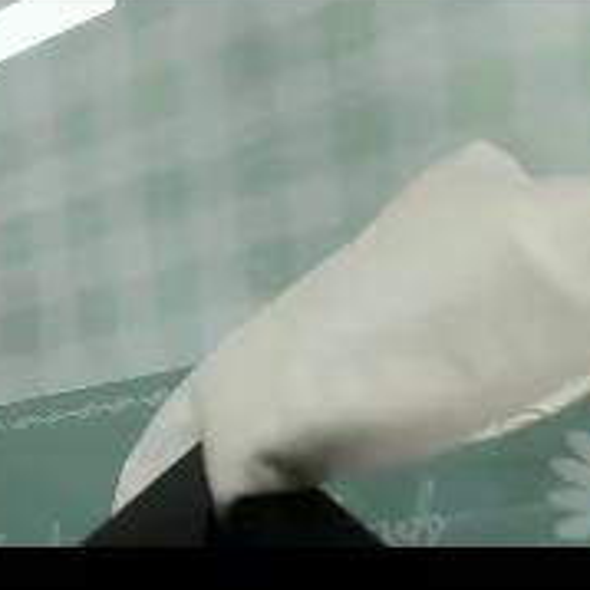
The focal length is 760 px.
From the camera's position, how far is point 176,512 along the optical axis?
142mm

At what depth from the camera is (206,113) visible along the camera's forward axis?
0.575 m

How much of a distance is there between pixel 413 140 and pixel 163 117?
0.198 m

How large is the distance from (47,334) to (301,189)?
253 millimetres

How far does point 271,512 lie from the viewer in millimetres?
149

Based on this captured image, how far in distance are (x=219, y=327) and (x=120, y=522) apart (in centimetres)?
43.4

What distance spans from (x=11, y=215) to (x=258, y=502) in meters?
0.548

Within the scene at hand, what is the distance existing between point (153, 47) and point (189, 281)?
0.188 metres

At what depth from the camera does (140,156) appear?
595 mm

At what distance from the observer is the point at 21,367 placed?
0.636 m

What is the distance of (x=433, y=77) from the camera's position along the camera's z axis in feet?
1.688

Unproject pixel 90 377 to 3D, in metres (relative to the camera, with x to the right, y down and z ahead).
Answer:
(-0.169, 0.068, 0.611)

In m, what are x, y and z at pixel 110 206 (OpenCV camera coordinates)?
(-0.150, -0.073, 0.605)

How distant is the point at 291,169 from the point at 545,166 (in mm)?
169

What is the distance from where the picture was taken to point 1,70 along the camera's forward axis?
25.41 inches

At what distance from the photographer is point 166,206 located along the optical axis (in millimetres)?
587

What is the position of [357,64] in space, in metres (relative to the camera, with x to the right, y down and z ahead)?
(0.043, -0.160, 0.533)

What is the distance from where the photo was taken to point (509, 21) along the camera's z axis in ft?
1.634
